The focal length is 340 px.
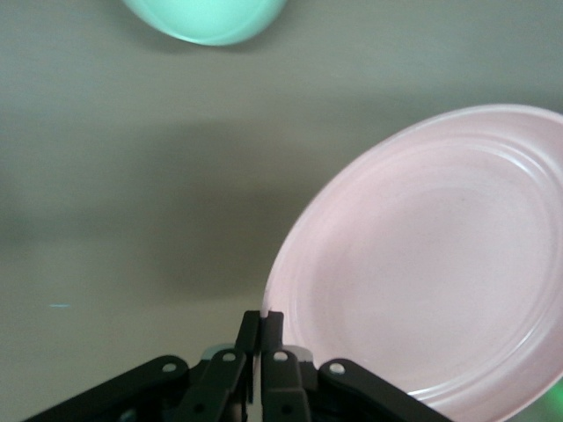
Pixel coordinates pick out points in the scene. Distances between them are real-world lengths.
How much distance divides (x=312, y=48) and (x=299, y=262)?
0.273m

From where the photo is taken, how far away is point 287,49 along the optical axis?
0.343m

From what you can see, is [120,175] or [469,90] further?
[469,90]

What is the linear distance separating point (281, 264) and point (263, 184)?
0.249 meters

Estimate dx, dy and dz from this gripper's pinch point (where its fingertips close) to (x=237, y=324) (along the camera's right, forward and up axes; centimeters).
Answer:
(-5.2, 28.6, -8.3)

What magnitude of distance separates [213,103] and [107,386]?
0.298 m

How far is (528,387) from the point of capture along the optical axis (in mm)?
196

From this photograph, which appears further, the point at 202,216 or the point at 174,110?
the point at 202,216

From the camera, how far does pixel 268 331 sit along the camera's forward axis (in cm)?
14.2

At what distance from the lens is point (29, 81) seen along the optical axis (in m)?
0.311

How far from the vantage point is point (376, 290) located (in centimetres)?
17.2

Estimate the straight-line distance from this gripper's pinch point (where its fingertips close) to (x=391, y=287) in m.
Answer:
0.070

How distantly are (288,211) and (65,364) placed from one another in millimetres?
338

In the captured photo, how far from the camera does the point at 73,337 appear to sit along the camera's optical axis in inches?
16.18

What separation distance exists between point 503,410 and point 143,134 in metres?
0.365

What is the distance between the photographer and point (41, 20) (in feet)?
0.975

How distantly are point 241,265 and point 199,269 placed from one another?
0.051 m

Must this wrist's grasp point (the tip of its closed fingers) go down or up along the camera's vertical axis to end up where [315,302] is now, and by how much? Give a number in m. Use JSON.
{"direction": "up", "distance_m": 0.019}

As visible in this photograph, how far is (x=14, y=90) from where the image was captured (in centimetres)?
31.1

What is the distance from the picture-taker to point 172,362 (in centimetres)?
11.2

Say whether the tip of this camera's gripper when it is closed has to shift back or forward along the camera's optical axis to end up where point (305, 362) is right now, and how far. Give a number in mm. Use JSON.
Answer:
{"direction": "back", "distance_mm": 41}

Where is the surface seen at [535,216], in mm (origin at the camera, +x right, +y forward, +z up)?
(128, 173, -1)

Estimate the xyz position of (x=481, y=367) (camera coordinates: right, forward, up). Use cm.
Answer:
(11.5, 19.7, -8.9)

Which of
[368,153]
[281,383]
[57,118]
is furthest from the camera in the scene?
[57,118]

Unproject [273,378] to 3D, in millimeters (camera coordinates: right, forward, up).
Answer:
(-3, 105, -50)

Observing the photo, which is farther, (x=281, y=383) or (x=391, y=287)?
(x=391, y=287)

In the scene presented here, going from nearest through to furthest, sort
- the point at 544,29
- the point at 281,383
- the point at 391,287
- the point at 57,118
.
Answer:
the point at 281,383, the point at 391,287, the point at 57,118, the point at 544,29
